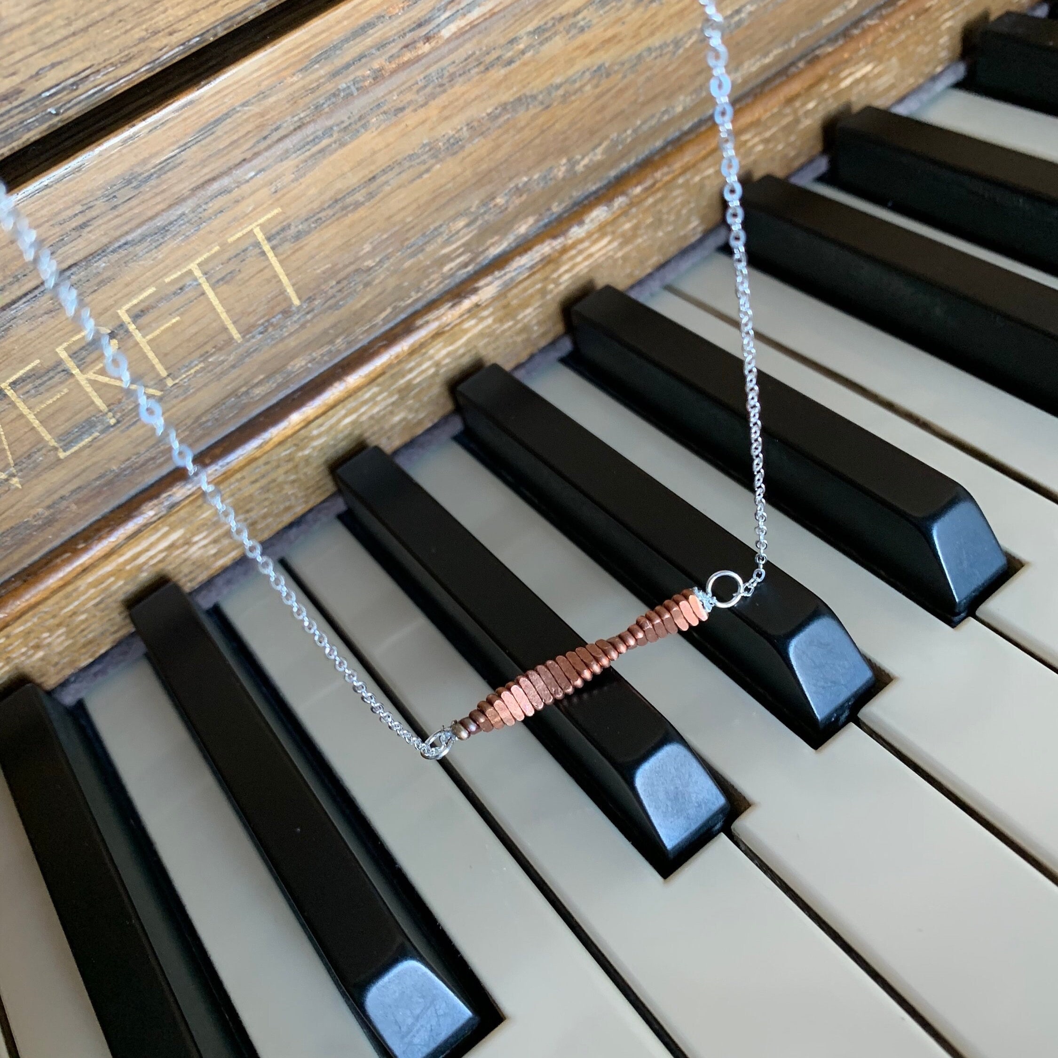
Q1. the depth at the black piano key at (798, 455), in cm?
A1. 24.7

